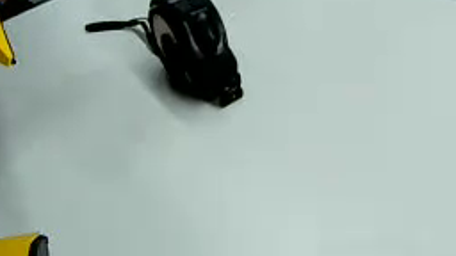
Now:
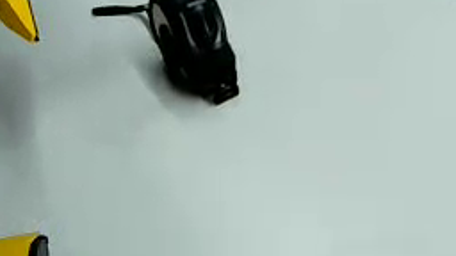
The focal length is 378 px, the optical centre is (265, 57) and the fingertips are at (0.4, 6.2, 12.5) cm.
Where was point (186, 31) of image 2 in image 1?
[190, 38]
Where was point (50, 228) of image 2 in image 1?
[52, 233]
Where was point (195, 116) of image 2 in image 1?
[199, 120]
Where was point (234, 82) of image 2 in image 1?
[238, 84]
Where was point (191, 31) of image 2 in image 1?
[195, 37]
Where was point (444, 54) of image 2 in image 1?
[431, 46]
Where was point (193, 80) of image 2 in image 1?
[197, 85]
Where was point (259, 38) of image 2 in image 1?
[254, 43]
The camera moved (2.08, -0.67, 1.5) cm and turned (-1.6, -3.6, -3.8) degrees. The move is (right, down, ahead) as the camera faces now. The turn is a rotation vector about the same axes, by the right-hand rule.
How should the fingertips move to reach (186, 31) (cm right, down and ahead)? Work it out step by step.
Match in image 1: (190, 38)
Lens distortion: small
Without the rotation = (190, 38) rotated by (1.6, 3.6, 3.8) degrees = (216, 24)
Parallax in x = 216 - 186 = 30 px
Pixels from centre = 216 - 265 = -49 px
Depth = (focal length * move right - pixels from centre * move ahead) / parallax = (378 * 2.08 - (-49) * 1.5) / 30 = (786.24 - (-73.5)) / 30 = 859.74 / 30 = 28.7 cm
Right of the camera = (x - centre x) * depth / focal length = (186 - 265) * 28.7 / 378 = -6.0 cm
Down from the camera = (y - centre y) * depth / focal length = (31 - 57) * 28.7 / 378 = -2.0 cm
Offset = (right, down, depth) - fingertips = (-6.0, -2.0, 28.7) - (0.4, 6.2, 12.5) = (-6.4, -8.2, 16.2) cm
Between the fingers? no
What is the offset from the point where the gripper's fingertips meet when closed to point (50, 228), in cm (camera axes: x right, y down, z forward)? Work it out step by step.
Match in image 1: (52, 233)
Lens distortion: too large to triangulate
Depth: about 19.6 cm
Right of the camera: about -13.8 cm
Down from the camera: about 11.0 cm
Offset = (right, down, depth) - fingertips = (-13.8, 11.0, 19.6) - (0.4, 6.2, 12.5) = (-14.2, 4.8, 7.1) cm
Between the fingers? no
